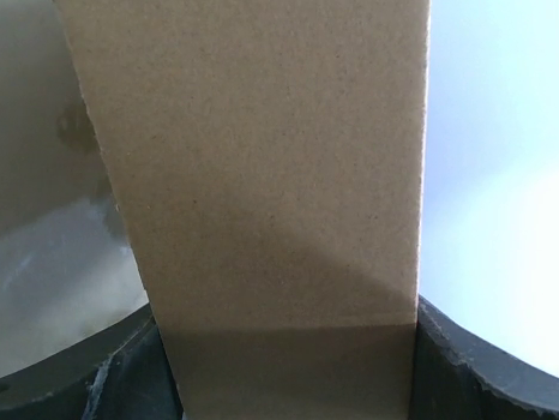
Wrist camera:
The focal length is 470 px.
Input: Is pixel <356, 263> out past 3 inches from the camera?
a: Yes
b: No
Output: a
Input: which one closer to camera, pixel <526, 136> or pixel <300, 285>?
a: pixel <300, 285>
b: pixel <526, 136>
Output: a
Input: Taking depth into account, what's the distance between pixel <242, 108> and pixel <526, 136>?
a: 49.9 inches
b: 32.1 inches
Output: b
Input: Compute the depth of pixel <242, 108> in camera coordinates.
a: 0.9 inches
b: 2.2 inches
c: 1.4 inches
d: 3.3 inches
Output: d
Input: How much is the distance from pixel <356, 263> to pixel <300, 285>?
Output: 0.5 inches
